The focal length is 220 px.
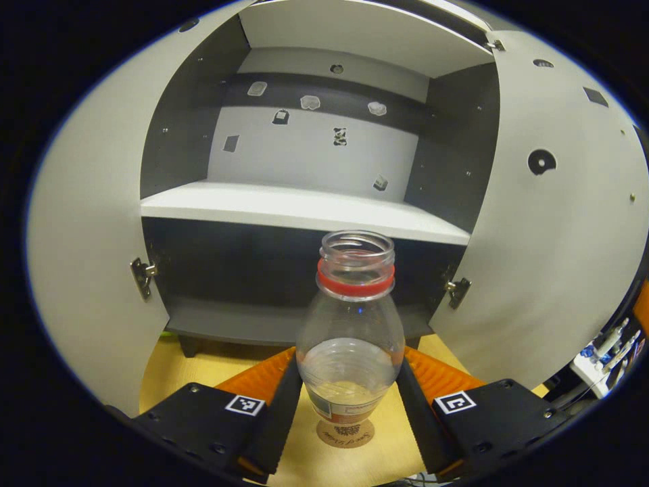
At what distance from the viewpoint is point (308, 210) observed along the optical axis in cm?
24.7

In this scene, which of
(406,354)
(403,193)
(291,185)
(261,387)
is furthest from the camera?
(403,193)

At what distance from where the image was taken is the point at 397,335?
0.10 metres

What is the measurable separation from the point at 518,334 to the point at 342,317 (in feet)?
0.81

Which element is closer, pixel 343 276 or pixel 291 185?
pixel 343 276

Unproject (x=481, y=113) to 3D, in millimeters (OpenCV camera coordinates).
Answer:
(267, -269, 238)

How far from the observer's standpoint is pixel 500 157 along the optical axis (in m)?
0.21

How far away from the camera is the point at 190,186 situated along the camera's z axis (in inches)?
12.32

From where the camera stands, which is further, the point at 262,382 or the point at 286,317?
the point at 286,317

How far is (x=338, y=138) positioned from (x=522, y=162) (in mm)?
379

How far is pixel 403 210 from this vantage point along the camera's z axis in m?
0.38

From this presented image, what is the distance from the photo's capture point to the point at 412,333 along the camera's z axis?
310 mm

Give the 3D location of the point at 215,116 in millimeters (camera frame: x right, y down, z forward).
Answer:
(-247, -310, 346)

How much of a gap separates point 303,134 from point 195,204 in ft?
1.06

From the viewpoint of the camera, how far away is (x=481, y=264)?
241 mm

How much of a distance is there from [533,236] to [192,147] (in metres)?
0.54

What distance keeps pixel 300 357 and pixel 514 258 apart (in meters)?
0.27

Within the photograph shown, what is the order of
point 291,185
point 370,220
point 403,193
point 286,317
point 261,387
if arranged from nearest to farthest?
point 261,387, point 370,220, point 286,317, point 291,185, point 403,193

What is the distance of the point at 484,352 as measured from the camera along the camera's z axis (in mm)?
199

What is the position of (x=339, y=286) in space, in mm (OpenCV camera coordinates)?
(6, 20, 86)

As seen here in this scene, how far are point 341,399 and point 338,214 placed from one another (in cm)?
21.3

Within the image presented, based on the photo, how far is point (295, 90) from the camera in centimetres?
36.9

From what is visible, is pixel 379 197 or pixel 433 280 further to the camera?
pixel 379 197
